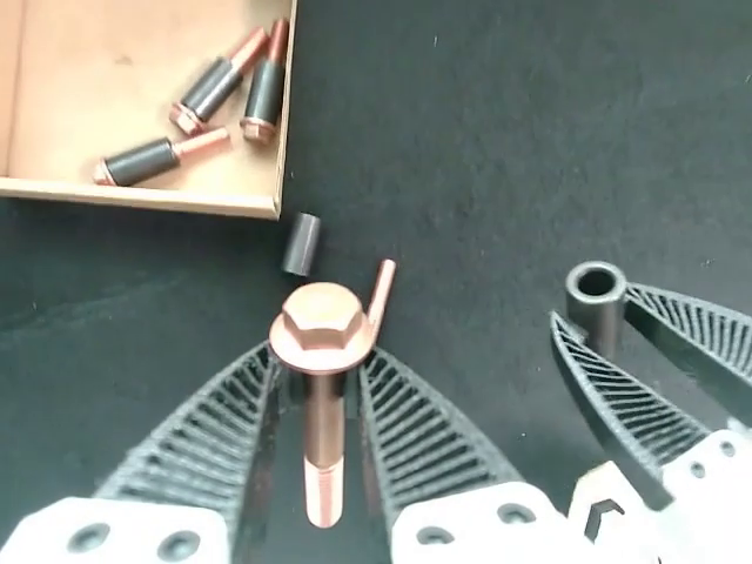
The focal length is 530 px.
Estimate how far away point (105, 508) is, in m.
0.073
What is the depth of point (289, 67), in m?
0.306
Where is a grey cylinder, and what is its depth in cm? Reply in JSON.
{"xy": [303, 237], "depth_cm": 30.5}
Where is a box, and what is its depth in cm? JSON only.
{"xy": [95, 71], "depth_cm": 29.5}
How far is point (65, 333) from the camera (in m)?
0.291
